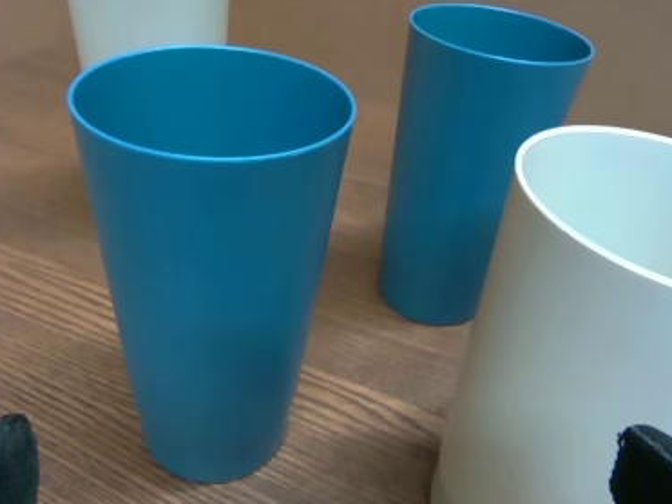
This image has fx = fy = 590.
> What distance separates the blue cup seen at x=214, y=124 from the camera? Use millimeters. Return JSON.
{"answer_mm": 236}
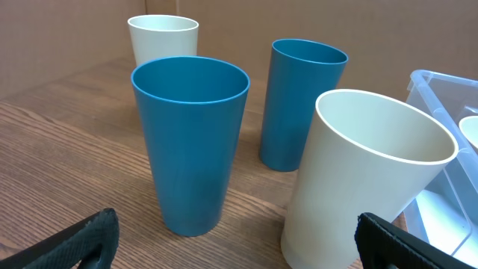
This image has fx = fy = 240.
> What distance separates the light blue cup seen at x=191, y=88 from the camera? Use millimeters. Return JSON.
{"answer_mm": 236}
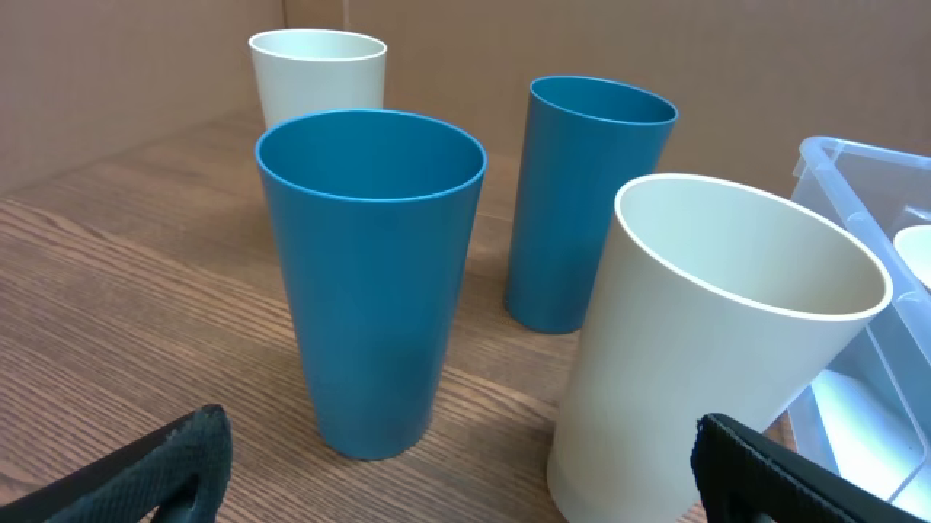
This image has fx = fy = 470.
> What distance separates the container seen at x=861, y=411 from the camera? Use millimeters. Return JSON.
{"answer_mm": 321}
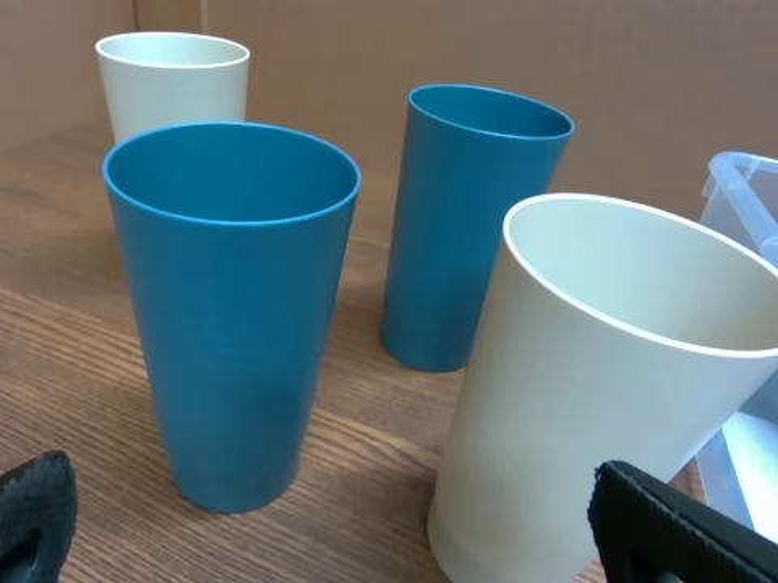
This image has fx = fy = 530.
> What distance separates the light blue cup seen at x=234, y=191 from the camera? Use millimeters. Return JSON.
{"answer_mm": 236}
